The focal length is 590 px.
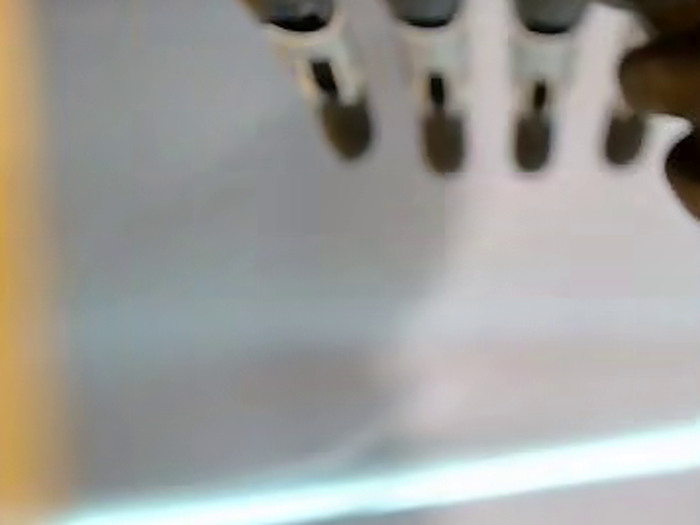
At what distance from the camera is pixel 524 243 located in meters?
0.657

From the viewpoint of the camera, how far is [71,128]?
0.643 m

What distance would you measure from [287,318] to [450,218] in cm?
21.1

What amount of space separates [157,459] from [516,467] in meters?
0.406

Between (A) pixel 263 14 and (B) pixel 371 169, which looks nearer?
(A) pixel 263 14

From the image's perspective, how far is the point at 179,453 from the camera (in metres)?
0.682

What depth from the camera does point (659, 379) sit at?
675 mm

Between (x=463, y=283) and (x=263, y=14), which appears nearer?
(x=263, y=14)

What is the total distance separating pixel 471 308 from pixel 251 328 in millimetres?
244

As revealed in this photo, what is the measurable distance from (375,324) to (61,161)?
13.70 inches

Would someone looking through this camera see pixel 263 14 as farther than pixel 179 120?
No

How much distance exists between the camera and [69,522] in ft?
2.244

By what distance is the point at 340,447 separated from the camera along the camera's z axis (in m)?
0.686

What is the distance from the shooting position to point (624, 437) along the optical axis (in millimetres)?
685

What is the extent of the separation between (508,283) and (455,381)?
131 millimetres

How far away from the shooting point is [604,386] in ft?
2.220

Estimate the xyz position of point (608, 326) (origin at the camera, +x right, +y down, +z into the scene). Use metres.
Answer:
(0.311, 0.076, 0.667)

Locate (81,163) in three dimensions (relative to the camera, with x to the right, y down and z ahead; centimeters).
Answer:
(-25.7, -9.6, 64.7)

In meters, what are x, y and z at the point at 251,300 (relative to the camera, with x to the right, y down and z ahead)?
(-0.101, 0.042, 0.667)

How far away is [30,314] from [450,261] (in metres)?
0.428

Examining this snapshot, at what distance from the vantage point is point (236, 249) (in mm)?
660
